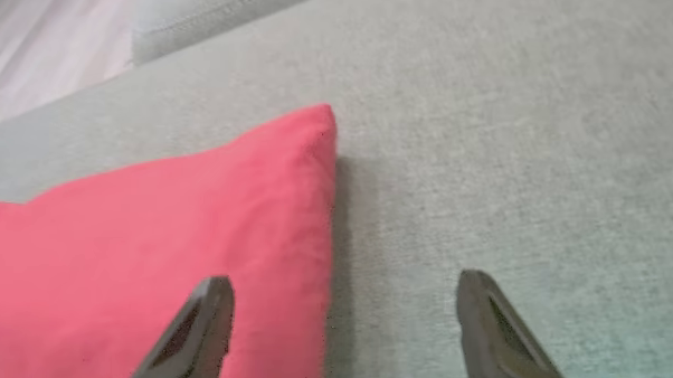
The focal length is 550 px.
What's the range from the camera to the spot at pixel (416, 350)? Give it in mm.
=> 136mm
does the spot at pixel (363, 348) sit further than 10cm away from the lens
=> yes
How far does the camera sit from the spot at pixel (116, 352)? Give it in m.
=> 0.117m
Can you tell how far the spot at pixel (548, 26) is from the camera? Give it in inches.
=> 8.3in
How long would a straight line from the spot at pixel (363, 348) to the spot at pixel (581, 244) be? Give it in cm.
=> 6.2cm
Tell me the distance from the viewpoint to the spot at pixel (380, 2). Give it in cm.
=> 28.1cm
